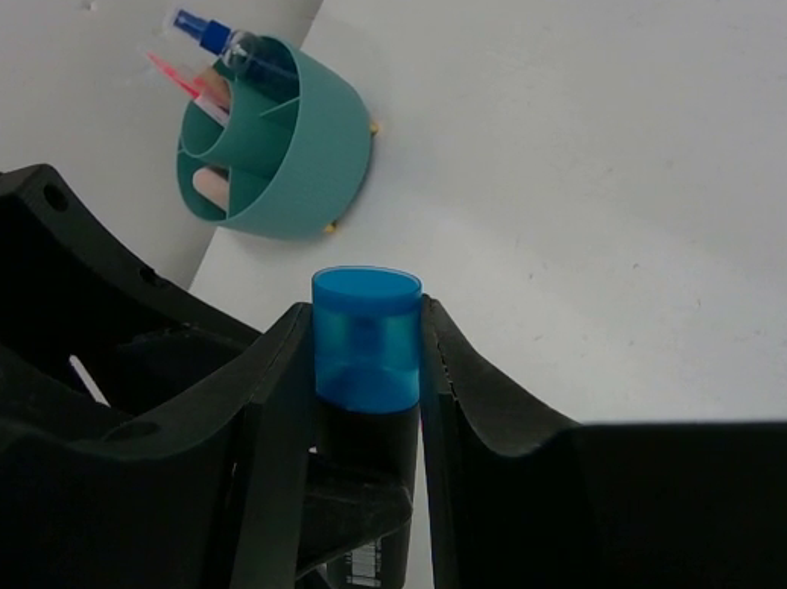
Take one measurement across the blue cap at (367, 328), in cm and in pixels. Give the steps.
Physical size ≈ 3.4 cm
Opposite edges: (367, 267), (367, 412)
Size in pixels = 412 - 267 = 145 px
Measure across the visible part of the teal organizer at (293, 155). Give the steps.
Physical size ≈ 13.4 cm
Opposite edges: (225, 224), (324, 66)
Size in pixels = √((324 - 225)² + (224 - 66)²) = 186 px
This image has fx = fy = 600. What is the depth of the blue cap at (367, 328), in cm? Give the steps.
Depth = focal length · physical size / size in pixels = 600 · 3.4 / 145 = 14.1 cm
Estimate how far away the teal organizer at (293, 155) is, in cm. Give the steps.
Depth = focal length · physical size / size in pixels = 600 · 13.4 / 186 = 43.2 cm
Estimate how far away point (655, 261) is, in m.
0.331
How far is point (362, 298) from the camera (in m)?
0.133
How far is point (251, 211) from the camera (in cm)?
41.4
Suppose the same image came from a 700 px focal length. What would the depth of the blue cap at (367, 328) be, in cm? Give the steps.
Depth = focal length · physical size / size in pixels = 700 · 3.4 / 145 = 16.4 cm
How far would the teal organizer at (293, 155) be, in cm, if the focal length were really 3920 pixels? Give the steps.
Depth = focal length · physical size / size in pixels = 3920 · 13.4 / 186 = 282.4 cm
